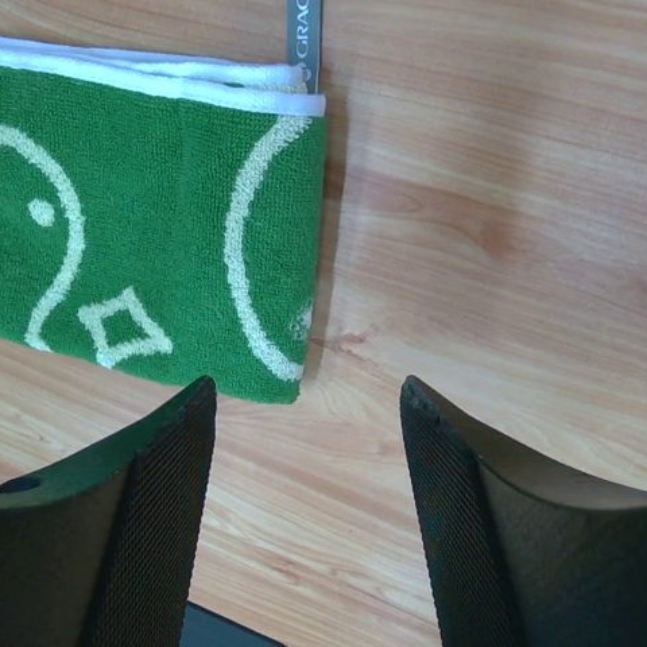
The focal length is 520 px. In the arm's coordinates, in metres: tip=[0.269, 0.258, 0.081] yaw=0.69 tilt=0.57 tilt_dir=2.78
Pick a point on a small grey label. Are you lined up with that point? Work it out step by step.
Small grey label: pixel (305, 37)
Where the gripper would land: (360, 314)
Gap right in the picture: about -0.021 m
Gap up in the picture: about 0.099 m
Picture right, in the arm's axes = (cos(yaw), sin(yaw)) = (cos(0.69), sin(0.69)) = (0.771, 0.637)
Picture up, in the arm's axes = (-sin(yaw), cos(yaw)) = (-0.637, 0.771)
Move = gap right * picture right + gap up * picture up = -0.021 * (0.771, 0.637) + 0.099 * (-0.637, 0.771) = (-0.079, 0.063) m
Goal = tip + move = (0.269, 0.258) + (-0.079, 0.063) = (0.190, 0.321) m
Length of the move = sqrt((-0.079)^2 + 0.063^2) = 0.101 m
Lined up (within 0.02 m)? 0.101 >= 0.02, so no
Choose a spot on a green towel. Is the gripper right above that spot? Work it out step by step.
Green towel: pixel (109, 208)
Where the gripper would land: (360, 314)
Gap right in the picture: about -0.096 m
Gap up in the picture: about 0.041 m
Picture right, in the arm's axes = (cos(yaw), sin(yaw)) = (cos(0.69), sin(0.69)) = (0.771, 0.637)
Picture up, in the arm's axes = (-sin(yaw), cos(yaw)) = (-0.637, 0.771)
Move = gap right * picture right + gap up * picture up = -0.096 * (0.771, 0.637) + 0.041 * (-0.637, 0.771) = (-0.100, -0.030) m
Goal = tip + move = (0.269, 0.258) + (-0.100, -0.030) = (0.169, 0.228) m
Length of the move = sqrt((-0.100)^2 + (-0.030)^2) = 0.104 m
Lined up (within 0.02 m)? 0.104 >= 0.02, so no
